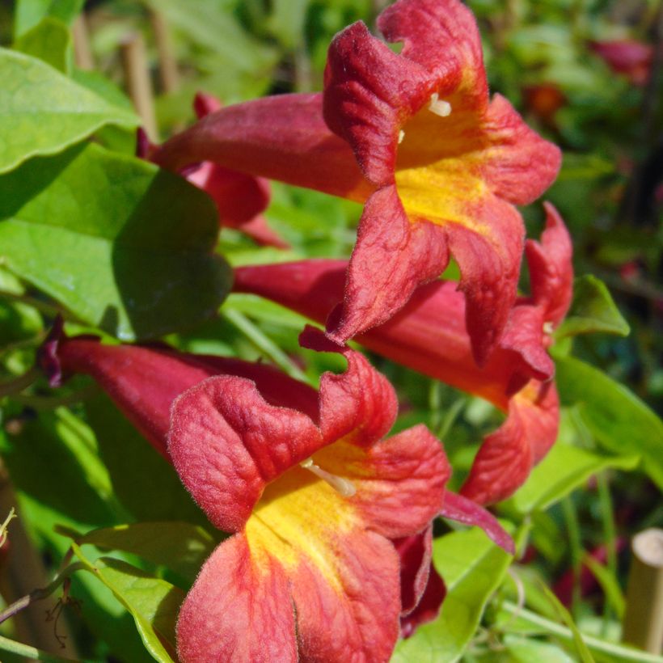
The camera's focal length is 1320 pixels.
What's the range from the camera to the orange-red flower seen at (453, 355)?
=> around 20.1 centimeters
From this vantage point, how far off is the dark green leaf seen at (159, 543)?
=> around 17.8 centimeters
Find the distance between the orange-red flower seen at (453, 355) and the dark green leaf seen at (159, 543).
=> around 5.4 centimeters
